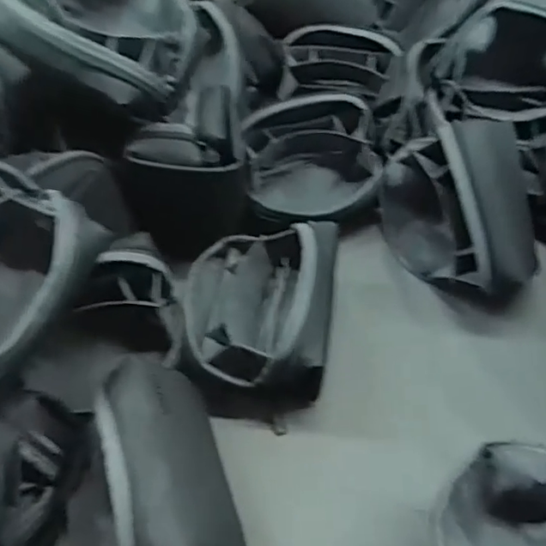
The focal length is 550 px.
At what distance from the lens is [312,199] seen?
2.154ft

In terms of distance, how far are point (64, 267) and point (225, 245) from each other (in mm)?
227

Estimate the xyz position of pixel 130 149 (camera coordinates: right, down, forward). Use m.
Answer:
(-0.137, -0.118, 0.530)

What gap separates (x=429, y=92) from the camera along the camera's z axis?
64.8 cm

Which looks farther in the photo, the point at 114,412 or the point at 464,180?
the point at 464,180

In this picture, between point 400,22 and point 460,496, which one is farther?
point 400,22

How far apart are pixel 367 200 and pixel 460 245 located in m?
0.133

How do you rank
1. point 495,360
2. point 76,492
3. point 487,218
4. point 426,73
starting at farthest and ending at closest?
point 426,73
point 495,360
point 487,218
point 76,492

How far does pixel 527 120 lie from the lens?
644 millimetres

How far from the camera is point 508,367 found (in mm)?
560

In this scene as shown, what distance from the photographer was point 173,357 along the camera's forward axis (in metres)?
0.522

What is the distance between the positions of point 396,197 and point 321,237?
0.141 metres

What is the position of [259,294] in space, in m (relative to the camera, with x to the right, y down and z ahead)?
(-0.014, 0.023, 0.579)

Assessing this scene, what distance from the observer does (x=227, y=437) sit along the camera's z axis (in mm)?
514

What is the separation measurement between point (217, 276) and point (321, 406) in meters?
0.171

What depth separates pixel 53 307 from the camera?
1.255 feet

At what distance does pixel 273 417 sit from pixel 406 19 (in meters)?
0.611

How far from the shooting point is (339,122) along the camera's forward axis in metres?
0.657

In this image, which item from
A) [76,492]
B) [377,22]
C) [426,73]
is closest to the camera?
[76,492]

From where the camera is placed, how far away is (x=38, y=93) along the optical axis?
1.804ft

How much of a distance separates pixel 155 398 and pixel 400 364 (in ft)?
0.851

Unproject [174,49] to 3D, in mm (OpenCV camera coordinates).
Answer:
(-94, -215, 530)

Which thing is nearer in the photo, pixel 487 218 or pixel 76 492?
pixel 76 492
